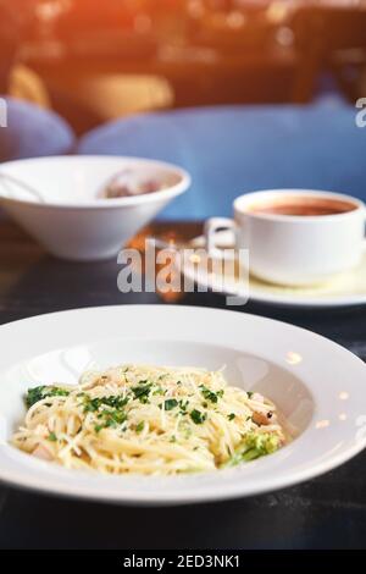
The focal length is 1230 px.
How wide is the cup handle where the fingers would close on it? (in inches) Reply in plain English.
About 1.0 in.
Which of the two, the brown liquid in cup or the pasta dish, is further from the camera? Reply in plain English.
Looks like the brown liquid in cup.
From end to end, how long is the pasta dish? (in inches) Reply in plain English.
About 6.3 in.
Actual length of the brown liquid in cup, please. (in inches) Reply in plain English.
It's 3.6 in long.
